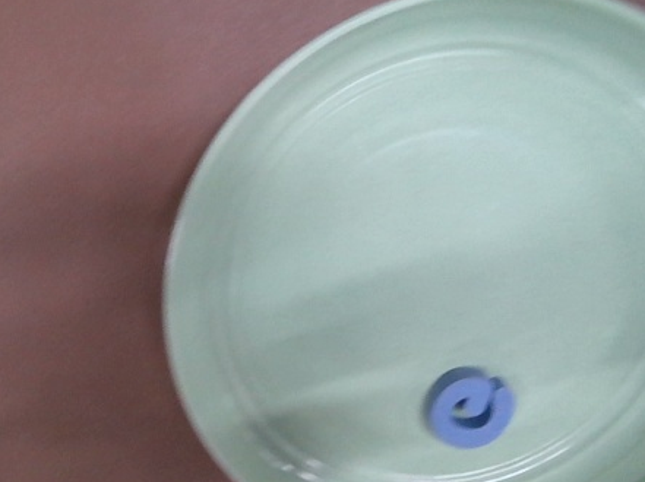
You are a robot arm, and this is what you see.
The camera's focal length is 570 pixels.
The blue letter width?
About 1.3 in.
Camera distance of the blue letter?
About 8.3 in.
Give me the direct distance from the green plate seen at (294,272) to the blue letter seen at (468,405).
About 3.3 in.
